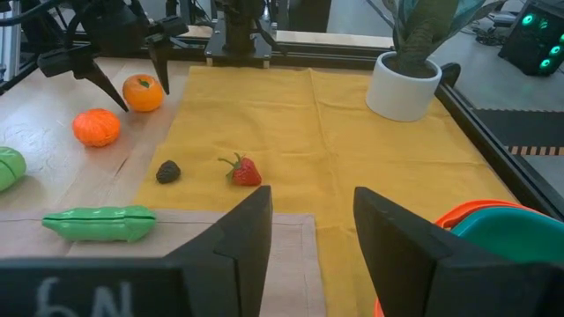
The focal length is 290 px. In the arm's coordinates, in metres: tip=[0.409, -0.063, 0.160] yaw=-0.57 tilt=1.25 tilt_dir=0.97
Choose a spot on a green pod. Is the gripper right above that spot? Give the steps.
Green pod: pixel (97, 221)
Where the gripper would land: below the image
Error right in the image ≈ -0.163 m
Error up in the image ≈ 0.089 m
Image right, in the arm's axes = (cos(yaw), sin(yaw)) = (cos(-0.57), sin(-0.57)) = (0.842, -0.540)
Image up, in the arm's axes = (-sin(yaw), cos(yaw)) = (0.540, 0.842)
Move = error right * image right + error up * image up = -0.163 * (0.842, -0.540) + 0.089 * (0.540, 0.842) = (-0.089, 0.163) m
Target = tip + move = (0.409, -0.063) + (-0.089, 0.163) = (0.320, 0.100) m
Length of the move = sqrt((-0.089)^2 + 0.163^2) = 0.186 m
Lined up (within 0.02 m)? 0.186 >= 0.02, so no
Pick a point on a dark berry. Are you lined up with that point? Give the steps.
Dark berry: pixel (168, 171)
Where the gripper would land: below the image
Error right in the image ≈ -0.123 m
Error up in the image ≈ 0.168 m
Image right, in the arm's axes = (cos(yaw), sin(yaw)) = (cos(-0.57), sin(-0.57)) = (0.842, -0.540)
Image up, in the arm's axes = (-sin(yaw), cos(yaw)) = (0.540, 0.842)
Move = error right * image right + error up * image up = -0.123 * (0.842, -0.540) + 0.168 * (0.540, 0.842) = (-0.013, 0.208) m
Target = tip + move = (0.409, -0.063) + (-0.013, 0.208) = (0.396, 0.145) m
Length of the move = sqrt((-0.013)^2 + 0.208^2) = 0.208 m
Lined up (within 0.02 m)? 0.208 >= 0.02, so no
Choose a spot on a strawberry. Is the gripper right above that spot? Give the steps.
Strawberry: pixel (242, 171)
Where the gripper would land: below the image
Error right in the image ≈ -0.040 m
Error up in the image ≈ 0.167 m
Image right, in the arm's axes = (cos(yaw), sin(yaw)) = (cos(-0.57), sin(-0.57)) = (0.842, -0.540)
Image up, in the arm's axes = (-sin(yaw), cos(yaw)) = (0.540, 0.842)
Move = error right * image right + error up * image up = -0.040 * (0.842, -0.540) + 0.167 * (0.540, 0.842) = (0.057, 0.162) m
Target = tip + move = (0.409, -0.063) + (0.057, 0.162) = (0.466, 0.099) m
Length of the move = sqrt(0.057^2 + 0.162^2) = 0.172 m
Lined up (within 0.02 m)? 0.172 >= 0.02, so no
